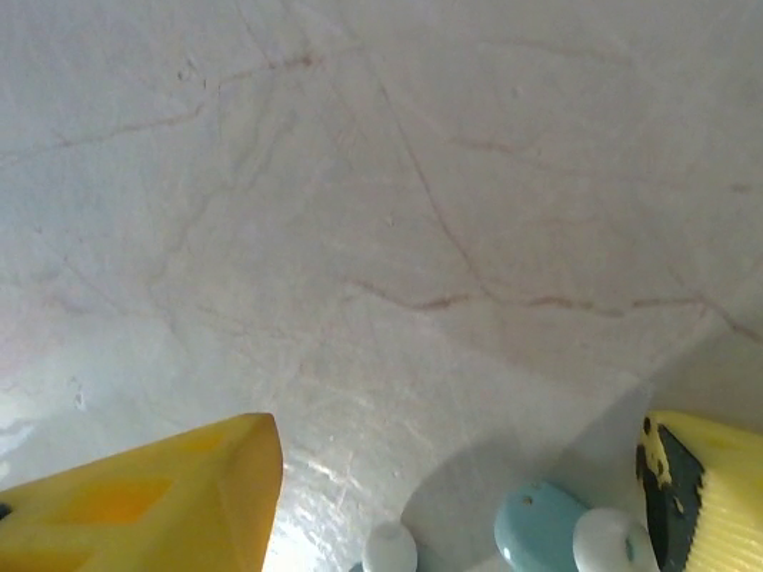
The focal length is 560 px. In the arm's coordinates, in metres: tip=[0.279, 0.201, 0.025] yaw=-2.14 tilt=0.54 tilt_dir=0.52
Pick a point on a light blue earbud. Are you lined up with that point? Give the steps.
Light blue earbud: at (539, 525)
Going straight down, the gripper lands at: (497, 400)
Error right in the picture ≈ 0.011 m
Error up in the picture ≈ -0.018 m
Picture right, in the arm's axes = (cos(yaw), sin(yaw)) = (cos(-2.14), sin(-2.14)) = (-0.539, -0.842)
Picture up, in the arm's axes = (-sin(yaw), cos(yaw)) = (0.842, -0.539)
Move = error right × picture right + error up × picture up = 0.011 × (-0.539, -0.842) + (-0.018) × (0.842, -0.539) = (-0.021, 0.000) m
Goal = tip + move = (0.279, 0.201) + (-0.021, 0.000) = (0.258, 0.201) m
Length of the move = √((-0.021)² + 0.000²) = 0.021 m
Lined up (within 0.02 m)? 0.021 ≥ 0.02, so no
